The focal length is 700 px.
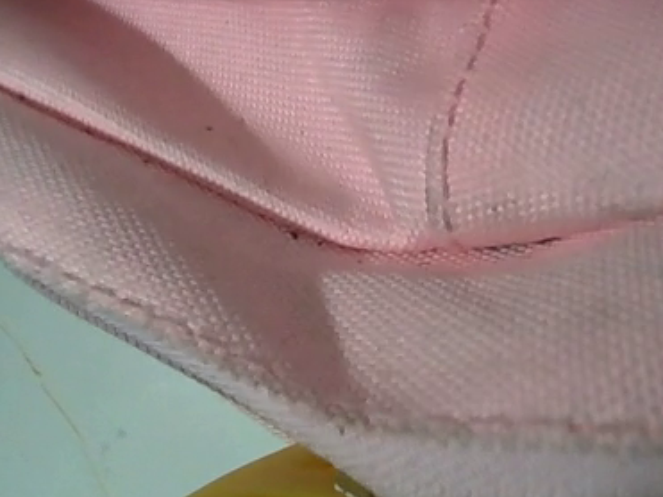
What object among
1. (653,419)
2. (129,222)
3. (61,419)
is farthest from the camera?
(61,419)

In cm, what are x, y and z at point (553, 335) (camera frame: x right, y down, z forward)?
(1.9, 0.8, 6.0)

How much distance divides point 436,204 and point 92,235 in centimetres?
3.6

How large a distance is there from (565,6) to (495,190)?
21 millimetres

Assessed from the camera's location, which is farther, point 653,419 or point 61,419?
point 61,419

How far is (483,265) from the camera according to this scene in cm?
6.8

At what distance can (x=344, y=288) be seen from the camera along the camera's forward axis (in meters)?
0.072

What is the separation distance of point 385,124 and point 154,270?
28 mm

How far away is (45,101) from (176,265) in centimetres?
2.9

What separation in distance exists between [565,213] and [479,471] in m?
0.024

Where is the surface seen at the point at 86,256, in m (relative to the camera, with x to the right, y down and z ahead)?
(-0.025, 0.001, 0.074)

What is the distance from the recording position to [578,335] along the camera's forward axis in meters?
0.060

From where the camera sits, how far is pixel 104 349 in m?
0.174

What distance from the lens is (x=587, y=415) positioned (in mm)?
56

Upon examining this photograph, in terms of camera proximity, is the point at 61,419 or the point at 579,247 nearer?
the point at 579,247

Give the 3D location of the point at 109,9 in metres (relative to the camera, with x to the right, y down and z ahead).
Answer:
(-0.029, -0.031, 0.093)

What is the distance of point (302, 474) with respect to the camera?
78 mm

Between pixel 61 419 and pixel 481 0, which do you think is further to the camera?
pixel 61 419

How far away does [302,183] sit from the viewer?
3.04 inches

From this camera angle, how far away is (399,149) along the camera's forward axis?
7.1 cm

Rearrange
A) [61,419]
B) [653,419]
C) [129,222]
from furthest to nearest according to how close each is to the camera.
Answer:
[61,419] > [129,222] > [653,419]

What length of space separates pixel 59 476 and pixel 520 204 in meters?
0.148

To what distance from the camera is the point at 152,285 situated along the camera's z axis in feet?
0.235
